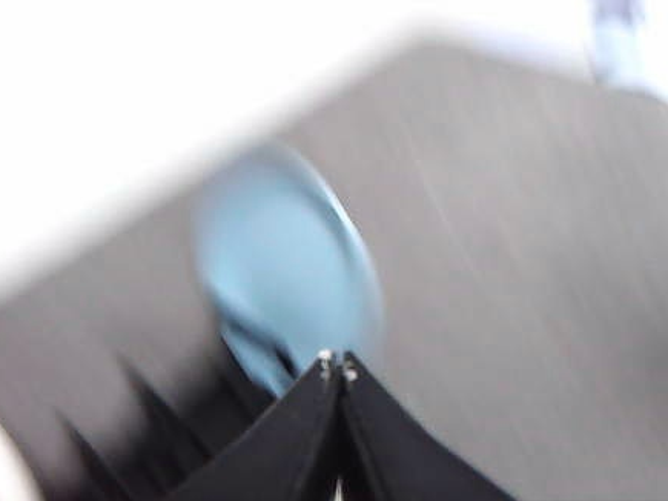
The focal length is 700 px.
Input: I'd like the distance from the camera to the blue plate seen at (287, 262).
Options: 62.8 centimeters | 35.2 centimeters
Output: 62.8 centimeters
Input: Give the depth of point (177, 166) relative to the camera.
Options: 48.0 centimeters | 178.7 centimeters | 92.6 centimeters | 24.9 centimeters
Output: 92.6 centimeters
Input: How far is point (82, 66) from me, looking through this camera?
Options: 145.3 centimeters | 77.9 centimeters | 41.7 centimeters
Output: 77.9 centimeters
Input: Please tell me the depth of point (398, 288) as seen from the camera.
Options: 243.6 centimeters | 75.4 centimeters | 135.5 centimeters
Output: 75.4 centimeters
